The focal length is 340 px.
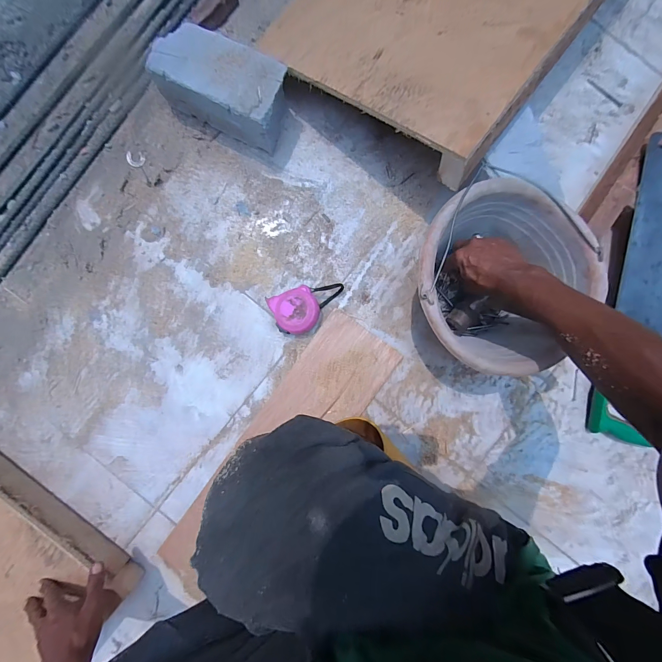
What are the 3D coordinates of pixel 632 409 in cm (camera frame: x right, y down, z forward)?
(27.3, 7.1, 30.3)

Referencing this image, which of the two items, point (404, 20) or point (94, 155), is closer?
point (404, 20)

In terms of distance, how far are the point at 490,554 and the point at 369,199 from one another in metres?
0.55

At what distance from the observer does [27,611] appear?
51.4 centimetres

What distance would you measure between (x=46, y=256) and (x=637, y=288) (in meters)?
1.03

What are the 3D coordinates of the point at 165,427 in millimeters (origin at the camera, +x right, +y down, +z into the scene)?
(-298, 173, 605)

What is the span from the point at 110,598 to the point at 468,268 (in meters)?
0.75

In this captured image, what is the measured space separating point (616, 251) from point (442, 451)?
45.5 cm

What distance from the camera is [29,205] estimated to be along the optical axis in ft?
2.00

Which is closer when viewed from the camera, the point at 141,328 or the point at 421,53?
the point at 421,53

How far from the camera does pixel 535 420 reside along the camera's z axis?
2.010ft

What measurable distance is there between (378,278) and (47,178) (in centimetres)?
62.8

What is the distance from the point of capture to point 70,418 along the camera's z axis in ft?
1.99

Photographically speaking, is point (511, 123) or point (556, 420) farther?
point (556, 420)

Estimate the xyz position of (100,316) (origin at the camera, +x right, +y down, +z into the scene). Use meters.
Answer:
(-0.417, -0.026, 0.607)

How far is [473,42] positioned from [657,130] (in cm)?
34.8

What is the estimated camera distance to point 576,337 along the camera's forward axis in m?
0.35

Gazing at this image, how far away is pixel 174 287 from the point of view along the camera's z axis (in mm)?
611

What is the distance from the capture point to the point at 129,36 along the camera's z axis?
0.61m

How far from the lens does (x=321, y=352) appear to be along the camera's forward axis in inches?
23.24

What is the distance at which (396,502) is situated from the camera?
0.887 ft
